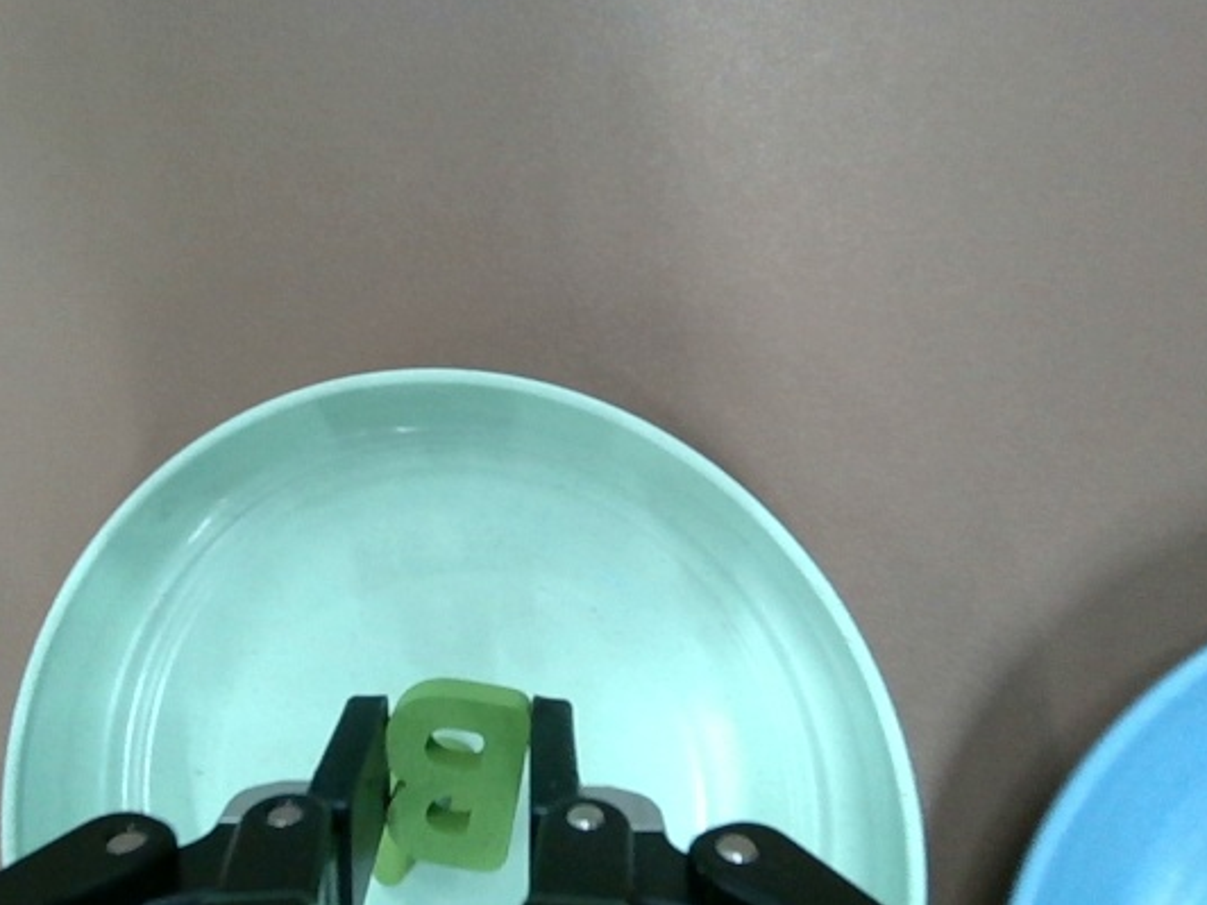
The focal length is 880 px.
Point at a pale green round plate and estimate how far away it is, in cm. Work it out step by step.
Location: (386, 531)
Edges: (58, 602), (872, 660)
Apparent size = √((872 − 58)² + (660 − 602)²) = 816 px
Physical size ≈ 17.7 cm
Distance from the camera = focal length × physical size / apparent size = 880 × 17.7 / 816 = 19.1 cm
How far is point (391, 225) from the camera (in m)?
0.22
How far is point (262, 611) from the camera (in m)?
0.21
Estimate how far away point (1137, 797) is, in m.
0.17
